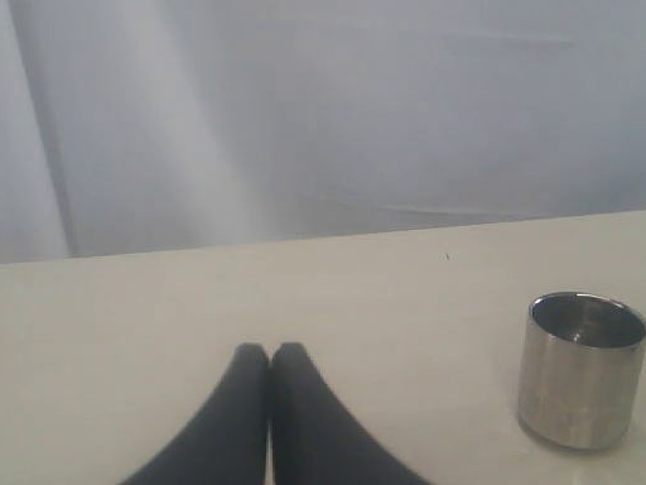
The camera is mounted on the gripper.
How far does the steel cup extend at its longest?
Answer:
3.8 inches
